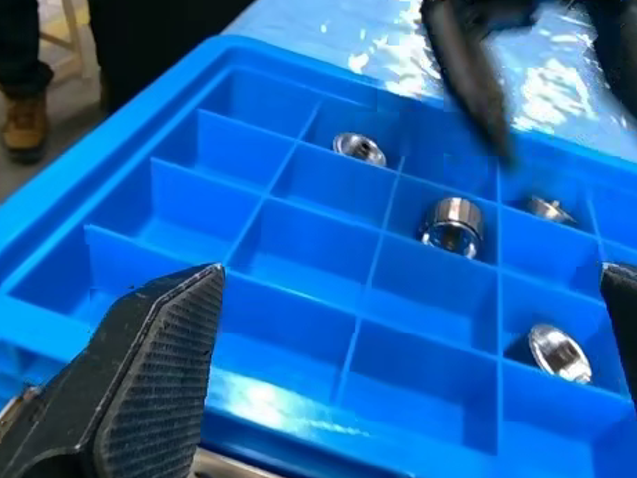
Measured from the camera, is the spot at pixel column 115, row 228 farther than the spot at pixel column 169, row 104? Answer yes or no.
no
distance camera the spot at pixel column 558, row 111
0.472 meters
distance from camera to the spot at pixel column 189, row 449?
0.084 meters
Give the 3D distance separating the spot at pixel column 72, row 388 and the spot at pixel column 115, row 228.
0.172 meters
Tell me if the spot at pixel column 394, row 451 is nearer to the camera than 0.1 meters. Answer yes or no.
no
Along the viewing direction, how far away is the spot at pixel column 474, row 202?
0.274 meters
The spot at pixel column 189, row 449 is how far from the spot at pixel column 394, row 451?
0.077 meters
